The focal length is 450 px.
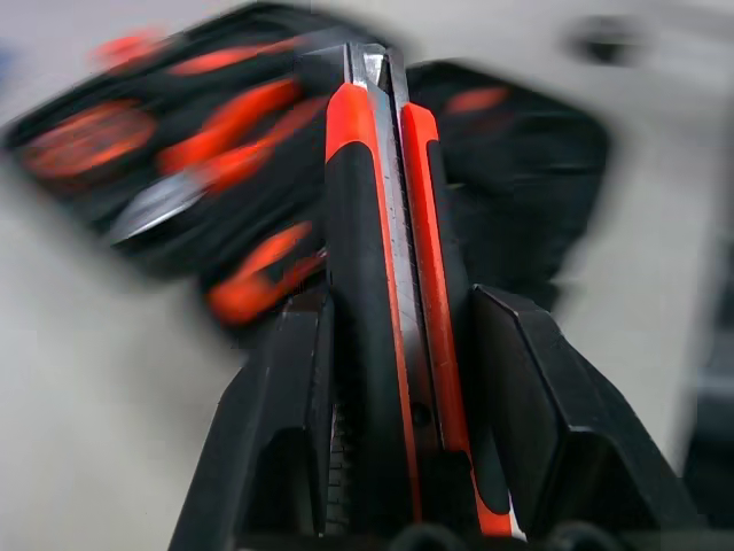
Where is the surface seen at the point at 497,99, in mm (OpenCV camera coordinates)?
(86, -116, 294)

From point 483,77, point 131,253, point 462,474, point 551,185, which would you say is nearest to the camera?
point 462,474

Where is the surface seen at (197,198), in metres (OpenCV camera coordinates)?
(-0.083, -0.039, 0.225)

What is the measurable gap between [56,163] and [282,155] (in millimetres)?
116

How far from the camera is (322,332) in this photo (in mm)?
79

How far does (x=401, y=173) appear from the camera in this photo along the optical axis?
115 millimetres

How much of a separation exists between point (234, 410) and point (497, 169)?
22.2cm

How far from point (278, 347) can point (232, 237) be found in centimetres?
14.5

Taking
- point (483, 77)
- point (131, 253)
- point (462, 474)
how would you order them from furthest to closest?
1. point (483, 77)
2. point (131, 253)
3. point (462, 474)

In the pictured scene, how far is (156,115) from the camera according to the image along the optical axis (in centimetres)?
26.0

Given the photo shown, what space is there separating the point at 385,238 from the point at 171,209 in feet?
0.516

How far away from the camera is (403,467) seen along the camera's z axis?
3.03 inches

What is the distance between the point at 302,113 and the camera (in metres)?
0.273

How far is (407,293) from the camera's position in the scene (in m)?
0.097

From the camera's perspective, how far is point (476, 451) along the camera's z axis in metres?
0.083

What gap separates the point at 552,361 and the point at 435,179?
0.058 m

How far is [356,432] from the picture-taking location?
81mm

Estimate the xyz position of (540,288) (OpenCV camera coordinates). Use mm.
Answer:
(80, 5, 208)

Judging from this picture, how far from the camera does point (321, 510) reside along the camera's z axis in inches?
2.64

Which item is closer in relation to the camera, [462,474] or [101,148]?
[462,474]

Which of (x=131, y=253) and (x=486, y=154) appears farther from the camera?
(x=486, y=154)

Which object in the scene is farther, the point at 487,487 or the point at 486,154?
the point at 486,154

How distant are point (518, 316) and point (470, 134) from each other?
0.215 m
